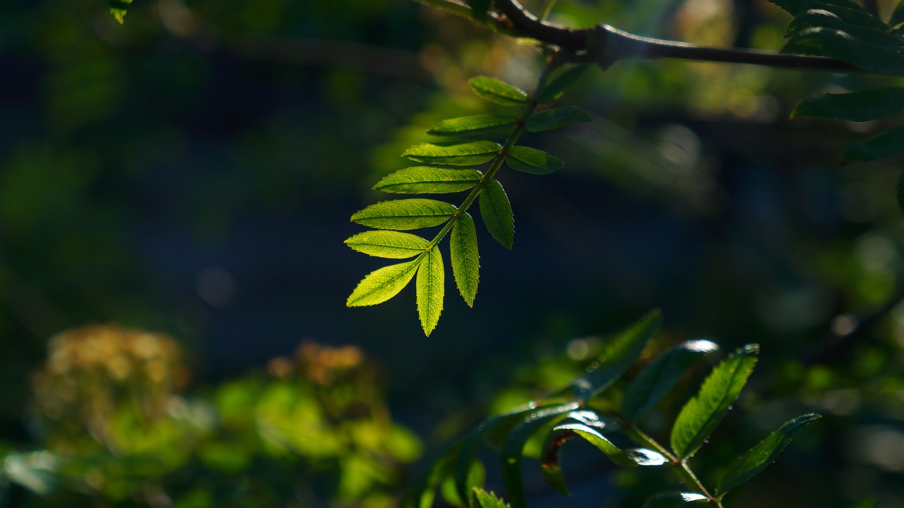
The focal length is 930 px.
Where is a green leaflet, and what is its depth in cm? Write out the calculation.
Pixel: (712, 401)
Edge pixels: (675, 453), (754, 345)
Span in pixels = sqrt((754 - 675)^2 + (453 - 345)^2) = 134 px
Actual span ≈ 4.5 cm
Depth = focal length * actual span / span in pixels = 930 * 4.5 / 134 = 31.2 cm
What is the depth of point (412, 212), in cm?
30.7
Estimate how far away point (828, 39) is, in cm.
26.1
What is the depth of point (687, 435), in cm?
31.2
